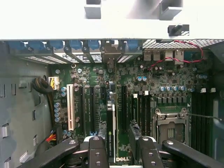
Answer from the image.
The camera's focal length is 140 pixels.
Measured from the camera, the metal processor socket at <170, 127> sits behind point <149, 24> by 6.3 in.
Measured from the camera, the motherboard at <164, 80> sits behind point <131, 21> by 6.2 in.
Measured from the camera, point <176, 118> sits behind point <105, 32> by 6.3 in.
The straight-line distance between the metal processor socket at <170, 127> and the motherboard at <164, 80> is 3.8 in.
